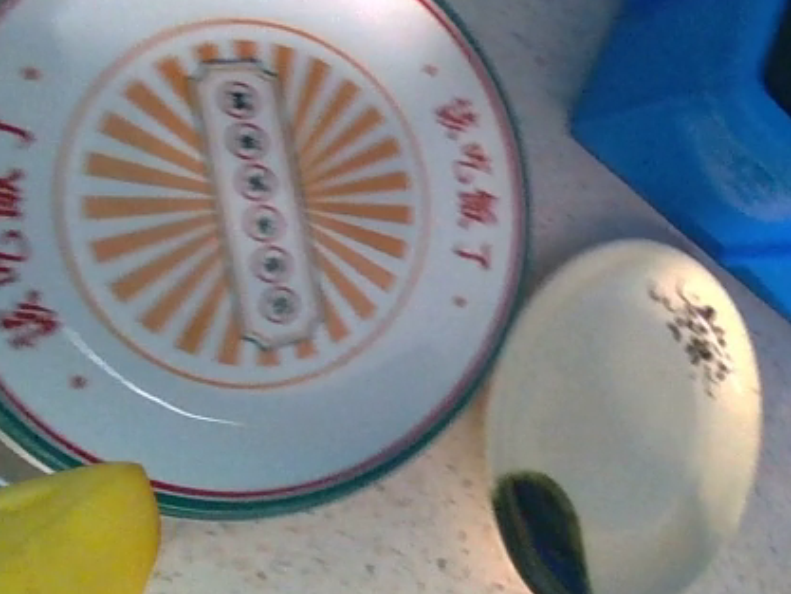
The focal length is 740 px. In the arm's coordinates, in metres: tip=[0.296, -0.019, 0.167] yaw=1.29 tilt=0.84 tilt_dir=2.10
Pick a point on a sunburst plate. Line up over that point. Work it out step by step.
Sunburst plate: at (213, 198)
Spot straight below the gripper: (208, 396)
Gap right in the image ≈ -0.001 m
Gap up in the image ≈ 0.057 m
Image right, in the arm's axes = (cos(yaw), sin(yaw)) = (cos(1.29), sin(1.29)) = (0.277, 0.961)
Image up, in the arm's axes = (-sin(yaw), cos(yaw)) = (-0.961, 0.277)
Move = gap right · image right + gap up · image up = -0.001 · (0.277, 0.961) + 0.057 · (-0.961, 0.277) = (-0.055, 0.015) m
New position = tip + move = (0.296, -0.019) + (-0.055, 0.015) = (0.241, -0.004) m
Distance to move = √((-0.055)² + 0.015²) = 0.057 m
Lined up before the move (within 0.02 m)? 0.057 ≥ 0.02, so no
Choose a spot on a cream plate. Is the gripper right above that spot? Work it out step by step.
Cream plate: at (630, 420)
Spot straight below the gripper: (208, 396)
Gap right in the image ≈ 0.174 m
Gap up in the image ≈ -0.022 m
Image right, in the arm's axes = (cos(yaw), sin(yaw)) = (cos(1.29), sin(1.29)) = (0.277, 0.961)
Image up, in the arm's axes = (-sin(yaw), cos(yaw)) = (-0.961, 0.277)
Move = gap right · image right + gap up · image up = 0.174 · (0.277, 0.961) + (-0.022) · (-0.961, 0.277) = (0.069, 0.161) m
New position = tip + move = (0.296, -0.019) + (0.069, 0.161) = (0.365, 0.142) m
Distance to move = √(0.069² + 0.161²) = 0.175 m
Lined up (within 0.02 m)? 0.175 ≥ 0.02, so no
